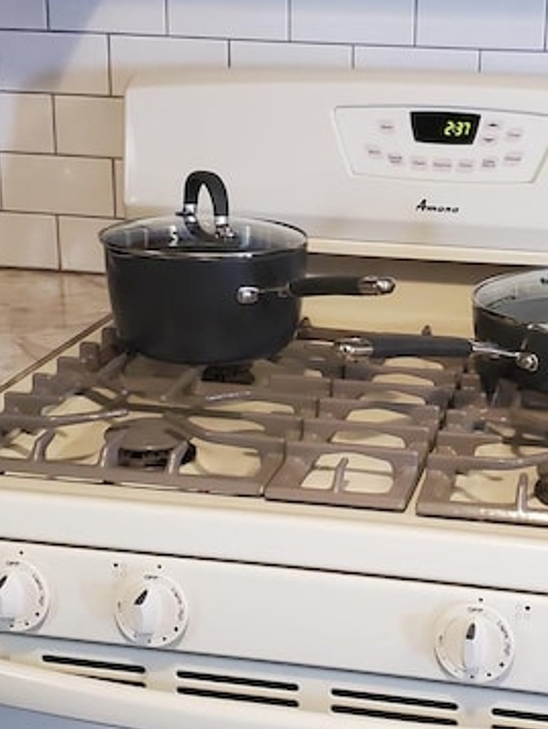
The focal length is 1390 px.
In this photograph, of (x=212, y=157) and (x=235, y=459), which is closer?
(x=235, y=459)

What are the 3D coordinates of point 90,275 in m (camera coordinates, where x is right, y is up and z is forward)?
(-0.24, 0.12, 1.89)

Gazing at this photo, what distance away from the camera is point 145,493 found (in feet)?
3.79

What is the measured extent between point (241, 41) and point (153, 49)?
4.6 inches

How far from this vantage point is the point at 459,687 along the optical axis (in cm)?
108

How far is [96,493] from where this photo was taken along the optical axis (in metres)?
1.16

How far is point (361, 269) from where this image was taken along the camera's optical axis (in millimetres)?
1638

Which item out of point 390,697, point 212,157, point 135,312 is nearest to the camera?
point 390,697

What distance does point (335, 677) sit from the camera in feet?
3.63

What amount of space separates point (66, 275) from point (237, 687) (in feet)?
2.90

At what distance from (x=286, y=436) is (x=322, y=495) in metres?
0.13

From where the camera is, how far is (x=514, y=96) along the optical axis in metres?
1.55

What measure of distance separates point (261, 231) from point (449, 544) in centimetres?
50

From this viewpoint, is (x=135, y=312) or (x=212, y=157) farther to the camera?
(x=212, y=157)

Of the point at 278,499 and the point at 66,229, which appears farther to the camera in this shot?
the point at 66,229

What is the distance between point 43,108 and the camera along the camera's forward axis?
1.85m

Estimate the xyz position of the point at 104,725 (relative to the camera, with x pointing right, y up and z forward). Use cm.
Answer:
(-14, -30, 116)

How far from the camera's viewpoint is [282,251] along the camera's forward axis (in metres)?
1.37

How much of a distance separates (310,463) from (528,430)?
0.21 meters

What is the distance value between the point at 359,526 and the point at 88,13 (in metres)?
0.97

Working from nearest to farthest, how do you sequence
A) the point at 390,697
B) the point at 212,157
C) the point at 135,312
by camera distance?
the point at 390,697, the point at 135,312, the point at 212,157

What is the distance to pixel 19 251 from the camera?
1.91m

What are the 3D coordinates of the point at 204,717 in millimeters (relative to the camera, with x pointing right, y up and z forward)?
(-54, -279, 1110)
